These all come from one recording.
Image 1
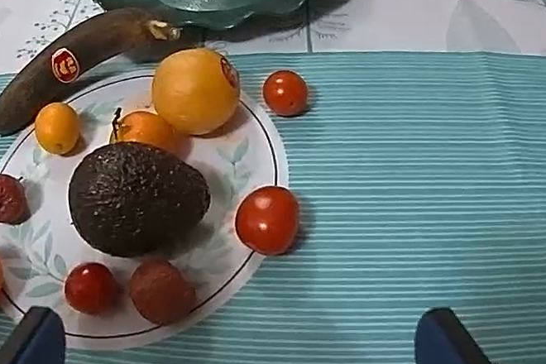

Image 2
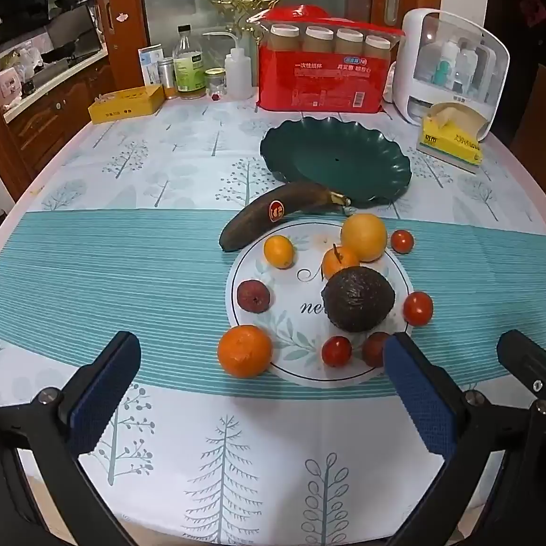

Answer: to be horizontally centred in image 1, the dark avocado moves right.
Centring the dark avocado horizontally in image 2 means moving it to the left.
